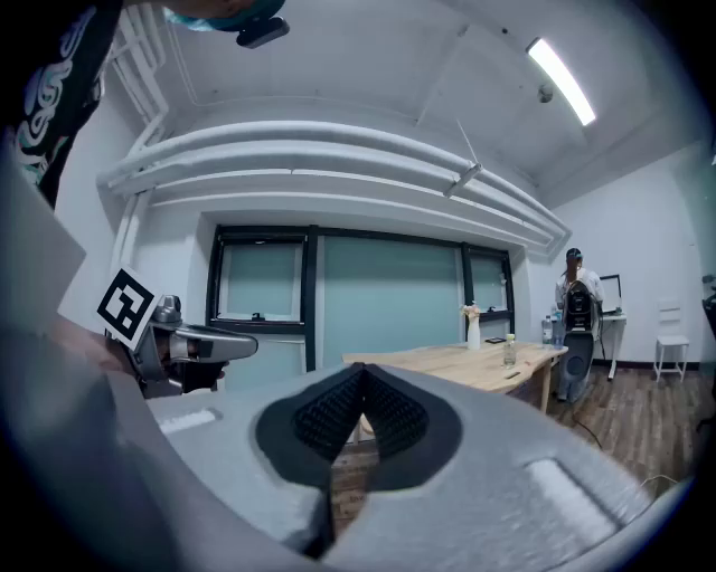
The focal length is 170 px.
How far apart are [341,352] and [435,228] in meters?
1.411

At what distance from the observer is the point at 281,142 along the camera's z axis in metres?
0.828

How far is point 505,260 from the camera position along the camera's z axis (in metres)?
1.976

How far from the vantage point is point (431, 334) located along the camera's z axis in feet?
5.342

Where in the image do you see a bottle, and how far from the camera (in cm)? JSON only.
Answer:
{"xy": [508, 352], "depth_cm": 64.8}

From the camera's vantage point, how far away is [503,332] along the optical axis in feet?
6.175

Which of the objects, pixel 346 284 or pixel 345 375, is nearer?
pixel 345 375

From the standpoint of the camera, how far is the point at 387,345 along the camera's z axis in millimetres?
1513

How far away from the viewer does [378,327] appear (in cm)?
151.7

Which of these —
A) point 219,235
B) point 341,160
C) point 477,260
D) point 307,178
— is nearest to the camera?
point 341,160

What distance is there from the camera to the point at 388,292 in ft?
5.186

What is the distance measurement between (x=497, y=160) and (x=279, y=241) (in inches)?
123.23

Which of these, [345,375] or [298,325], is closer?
[345,375]

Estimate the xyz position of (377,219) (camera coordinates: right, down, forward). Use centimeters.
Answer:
(14.2, -52.7, 133.3)

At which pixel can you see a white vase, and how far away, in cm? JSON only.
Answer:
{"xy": [473, 327], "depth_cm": 106.7}

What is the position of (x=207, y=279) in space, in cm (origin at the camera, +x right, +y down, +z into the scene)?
(-126.7, -3.3, 112.5)

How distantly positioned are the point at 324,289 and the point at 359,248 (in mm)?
504

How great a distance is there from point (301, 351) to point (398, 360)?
2.612ft

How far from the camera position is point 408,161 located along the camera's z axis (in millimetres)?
1009
